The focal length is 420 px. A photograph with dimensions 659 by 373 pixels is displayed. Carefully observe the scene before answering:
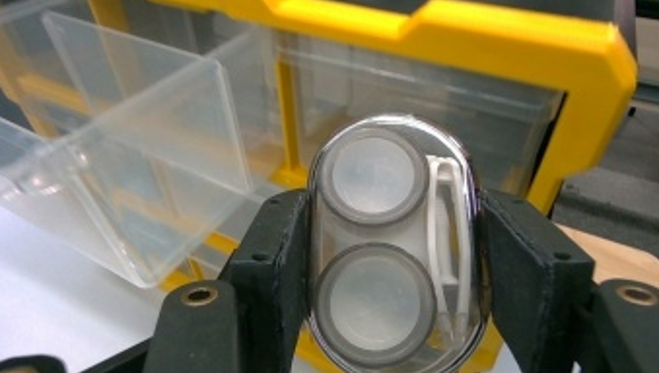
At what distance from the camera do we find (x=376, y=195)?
84 mm

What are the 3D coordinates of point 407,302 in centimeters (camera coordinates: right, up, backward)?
(1.5, -2.2, -7.8)

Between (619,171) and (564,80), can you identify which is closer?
(564,80)

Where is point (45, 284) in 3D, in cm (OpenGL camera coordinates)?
(-29.0, -10.1, -44.7)

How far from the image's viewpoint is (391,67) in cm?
16.7

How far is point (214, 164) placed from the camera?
0.633 feet

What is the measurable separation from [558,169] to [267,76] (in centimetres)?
13.0

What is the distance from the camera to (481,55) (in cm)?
13.9

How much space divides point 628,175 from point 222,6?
1.717 m

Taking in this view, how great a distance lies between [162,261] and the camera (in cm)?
18.8

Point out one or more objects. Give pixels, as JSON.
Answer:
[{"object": "case", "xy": [395, 249]}]

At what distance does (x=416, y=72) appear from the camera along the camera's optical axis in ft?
0.534

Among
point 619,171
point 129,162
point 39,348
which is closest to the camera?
point 129,162

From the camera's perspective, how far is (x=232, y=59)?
0.175m

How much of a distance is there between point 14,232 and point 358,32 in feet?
1.714

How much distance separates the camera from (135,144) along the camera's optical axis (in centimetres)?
15.2

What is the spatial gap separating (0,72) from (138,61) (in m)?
0.071

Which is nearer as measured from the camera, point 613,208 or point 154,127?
point 154,127
